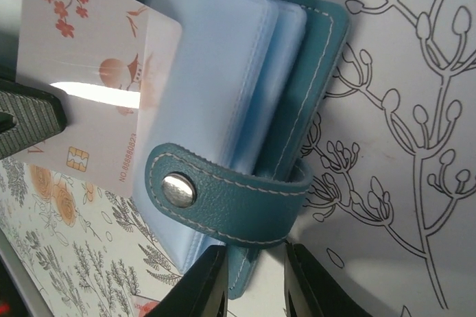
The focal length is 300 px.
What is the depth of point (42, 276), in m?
0.253
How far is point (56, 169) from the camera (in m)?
0.135
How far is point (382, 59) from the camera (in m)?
0.073
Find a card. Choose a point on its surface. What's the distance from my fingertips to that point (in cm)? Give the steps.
Where the fingertips would meet: pixel (260, 259), depth ~ 9.5 cm
Card: pixel (98, 42), depth ~ 10.6 cm
Ahead = object depth - fingertip depth = 10.6 - 9.5 = 1.1 cm
Right of the fingertips ~ -5.9 cm
Down from the fingertips ~ -7.5 cm
Distance = sqrt(ahead**2 + right**2 + down**2) = sqrt(1.1**2 + (-5.9)**2 + (-7.5)**2) = 9.6 cm
